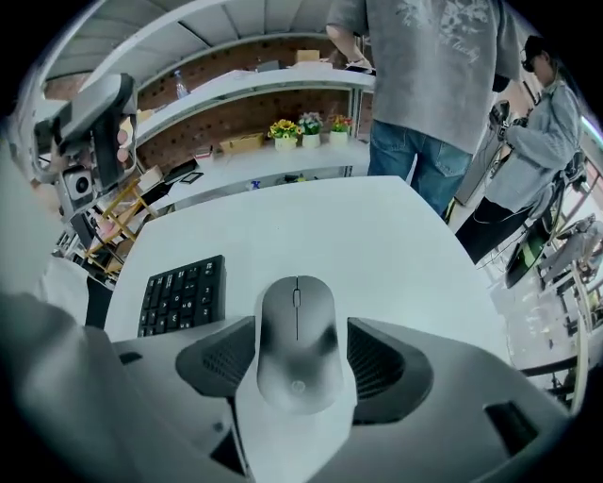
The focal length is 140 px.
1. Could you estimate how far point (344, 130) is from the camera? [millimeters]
About 662 millimeters from the camera.
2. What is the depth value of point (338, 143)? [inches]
Around 28.3 inches.
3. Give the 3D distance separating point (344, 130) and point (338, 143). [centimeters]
8.3 centimeters or so.
